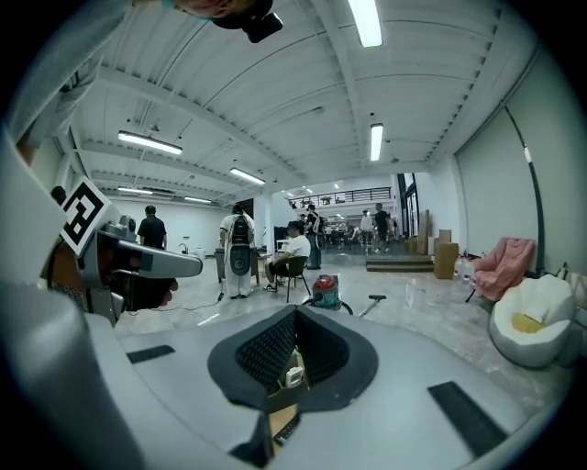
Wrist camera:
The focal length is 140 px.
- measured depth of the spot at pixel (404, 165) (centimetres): 295.7
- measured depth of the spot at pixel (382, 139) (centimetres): 219.8
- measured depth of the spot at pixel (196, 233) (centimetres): 527.1
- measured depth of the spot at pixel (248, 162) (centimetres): 315.2
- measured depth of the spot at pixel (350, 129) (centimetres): 209.2
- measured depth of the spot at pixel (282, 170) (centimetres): 341.2
